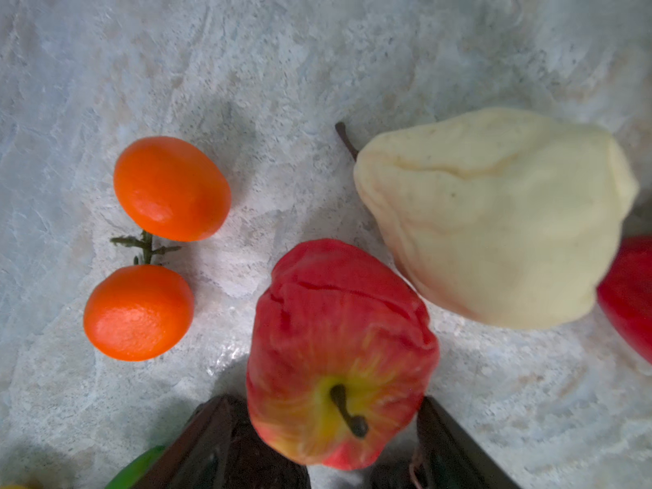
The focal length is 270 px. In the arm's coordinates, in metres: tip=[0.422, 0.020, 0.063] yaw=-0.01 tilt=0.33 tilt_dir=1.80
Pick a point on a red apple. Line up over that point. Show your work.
Red apple: at (345, 352)
Where the gripper would land: (323, 404)
Offset right in the picture: about 0.008 m
Offset up in the picture: about 0.024 m
Picture right, in the arm's axes = (cos(yaw), sin(yaw)) = (cos(-0.01), sin(-0.01)) = (1.000, -0.010)
Picture up, in the arm's axes = (-sin(yaw), cos(yaw)) = (0.010, 1.000)
Move = offset right * picture right + offset up * picture up = 0.008 * (1.000, -0.010) + 0.024 * (0.010, 1.000) = (0.008, 0.024) m
Target = tip + move = (0.422, 0.020) + (0.008, 0.024) = (0.430, 0.044) m
Distance to move = sqrt(0.008^2 + 0.024^2) = 0.025 m
Lined up already (within 0.02 m)? 0.025 >= 0.02, so no
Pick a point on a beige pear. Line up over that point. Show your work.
Beige pear: at (497, 194)
Where the gripper would land: (323, 404)
Offset right in the picture: about 0.046 m
Offset up in the picture: about 0.066 m
Picture right, in the arm's axes = (cos(yaw), sin(yaw)) = (cos(-0.01), sin(-0.01)) = (1.000, -0.010)
Picture up, in the arm's axes = (-sin(yaw), cos(yaw)) = (0.010, 1.000)
Move = offset right * picture right + offset up * picture up = 0.046 * (1.000, -0.010) + 0.066 * (0.010, 1.000) = (0.047, 0.066) m
Target = tip + move = (0.422, 0.020) + (0.047, 0.066) = (0.469, 0.086) m
Distance to move = sqrt(0.047^2 + 0.066^2) = 0.081 m
Lined up already (within 0.02 m)? 0.081 >= 0.02, so no
